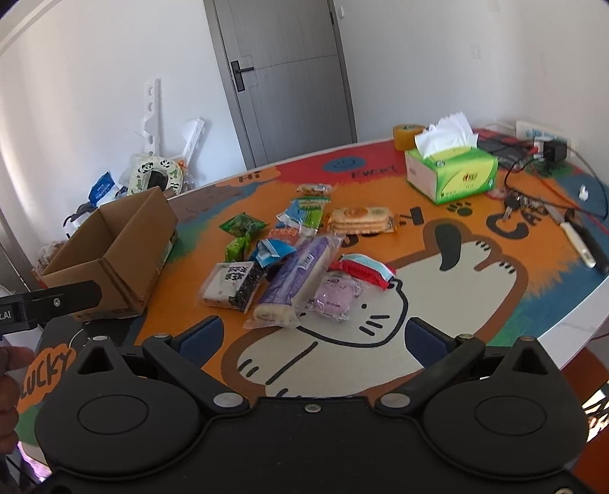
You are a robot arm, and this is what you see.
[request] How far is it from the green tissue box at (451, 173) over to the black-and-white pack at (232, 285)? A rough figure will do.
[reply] 325mm
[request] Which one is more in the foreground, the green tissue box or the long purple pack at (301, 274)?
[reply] the long purple pack
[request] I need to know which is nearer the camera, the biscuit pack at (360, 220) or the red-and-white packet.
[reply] the red-and-white packet
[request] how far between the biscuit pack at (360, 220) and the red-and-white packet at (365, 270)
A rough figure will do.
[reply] 88mm
